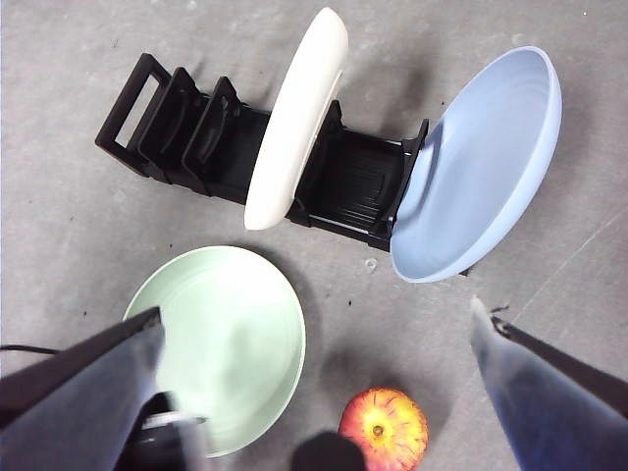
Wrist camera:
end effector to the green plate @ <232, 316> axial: 28.1 centimetres
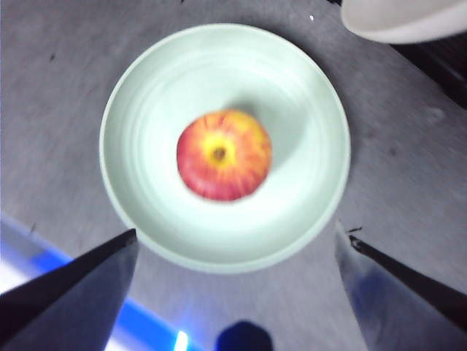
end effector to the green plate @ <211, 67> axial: 17.4 centimetres
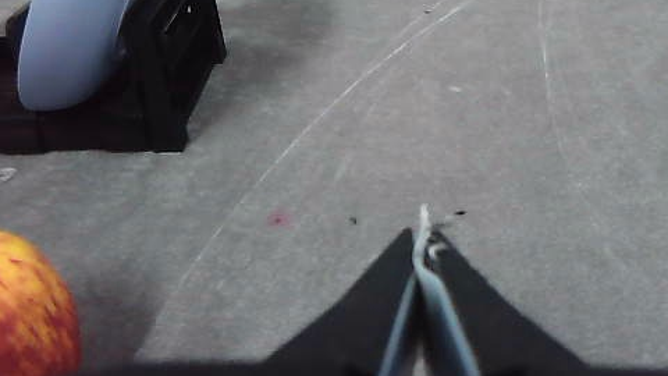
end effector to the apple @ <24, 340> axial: 4.2 centimetres
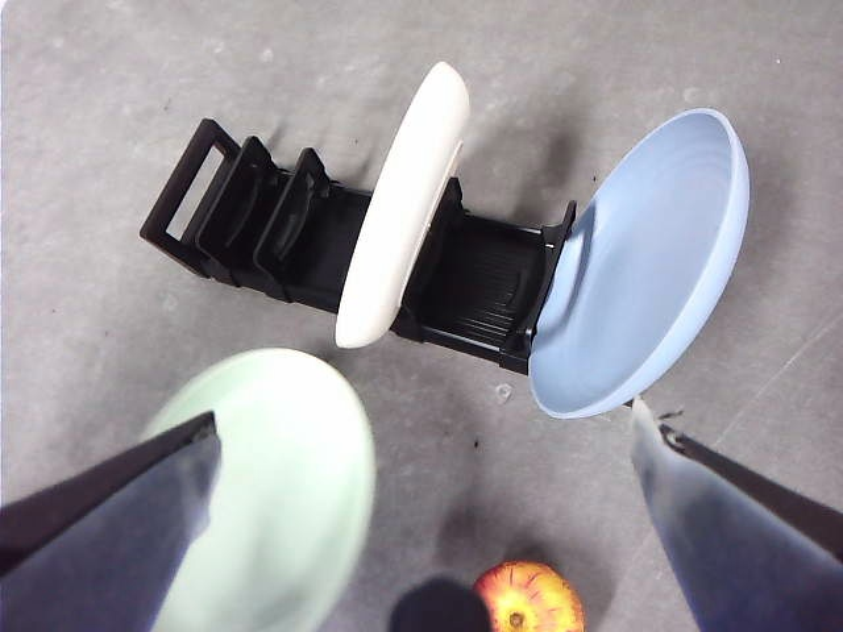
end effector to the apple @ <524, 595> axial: 14.4 centimetres
